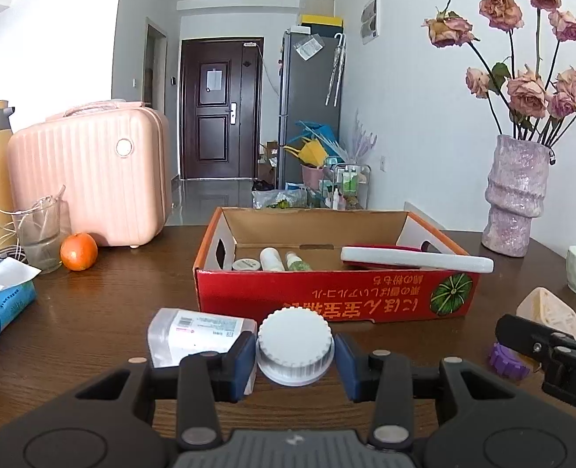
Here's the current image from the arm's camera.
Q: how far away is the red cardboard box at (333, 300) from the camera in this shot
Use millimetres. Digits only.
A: 336
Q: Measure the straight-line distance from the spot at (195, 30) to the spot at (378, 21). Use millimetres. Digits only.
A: 3237
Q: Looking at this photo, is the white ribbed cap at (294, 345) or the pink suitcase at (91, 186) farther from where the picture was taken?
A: pink suitcase
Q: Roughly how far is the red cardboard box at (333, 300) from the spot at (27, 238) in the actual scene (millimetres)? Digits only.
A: 476
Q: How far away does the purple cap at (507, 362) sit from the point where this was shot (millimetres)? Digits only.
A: 261
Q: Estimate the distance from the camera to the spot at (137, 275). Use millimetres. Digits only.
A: 443
